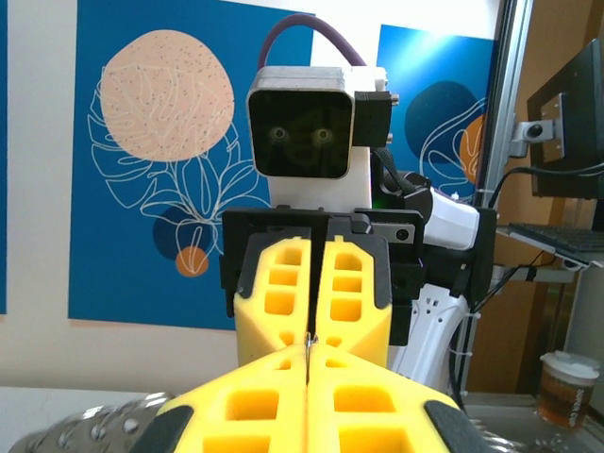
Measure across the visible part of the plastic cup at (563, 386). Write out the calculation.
Physical size ~ 14.5 cm
Edges: (552, 423), (573, 354)
Size in pixels = sqrt((573 - 552)**2 + (423 - 354)**2) = 72 px
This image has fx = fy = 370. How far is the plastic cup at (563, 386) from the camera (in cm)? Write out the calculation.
Depth = focal length * physical size / size in pixels = 370 * 14.5 / 72 = 74.5 cm
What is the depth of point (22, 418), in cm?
60.8
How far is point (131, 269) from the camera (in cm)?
70.8
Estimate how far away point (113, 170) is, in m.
0.683
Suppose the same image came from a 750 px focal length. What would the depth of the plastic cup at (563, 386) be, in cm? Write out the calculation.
Depth = focal length * physical size / size in pixels = 750 * 14.5 / 72 = 151.0 cm
